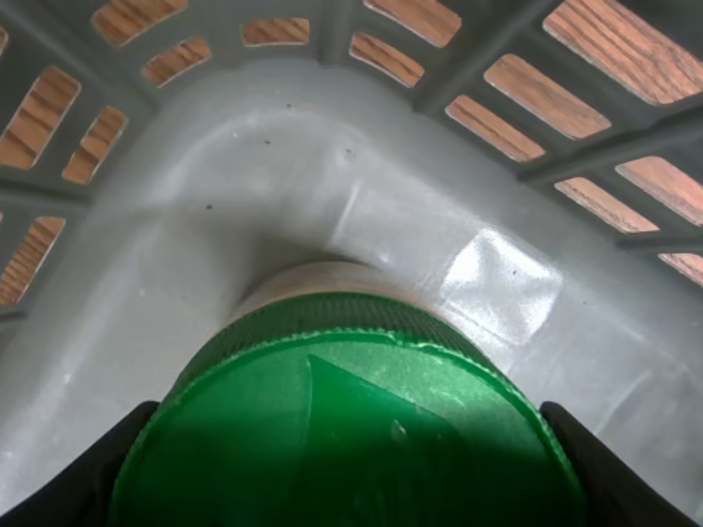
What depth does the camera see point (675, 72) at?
Approximately 18.1 centimeters

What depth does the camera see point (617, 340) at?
Approximately 15.1 centimeters

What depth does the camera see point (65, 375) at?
Approximately 13.4 centimeters

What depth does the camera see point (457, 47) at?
Approximately 9.3 centimeters

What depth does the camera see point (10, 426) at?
Approximately 13.3 centimeters

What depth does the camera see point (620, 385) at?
Approximately 15.2 centimeters

